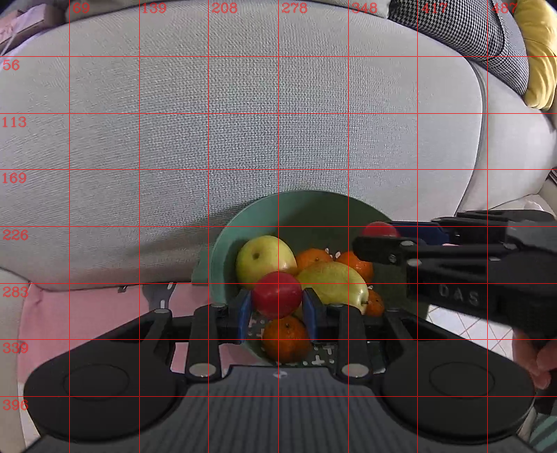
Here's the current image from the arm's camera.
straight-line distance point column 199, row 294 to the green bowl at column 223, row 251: 0.069 meters
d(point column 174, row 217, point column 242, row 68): 0.156 meters
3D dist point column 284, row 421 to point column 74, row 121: 0.259 meters
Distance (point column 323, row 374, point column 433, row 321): 0.270 meters
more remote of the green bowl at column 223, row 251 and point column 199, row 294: point column 199, row 294
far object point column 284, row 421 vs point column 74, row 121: point column 74, row 121
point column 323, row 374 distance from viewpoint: 0.059 meters
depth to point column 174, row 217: 0.242 meters
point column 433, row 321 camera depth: 0.256 meters
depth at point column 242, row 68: 0.193 meters
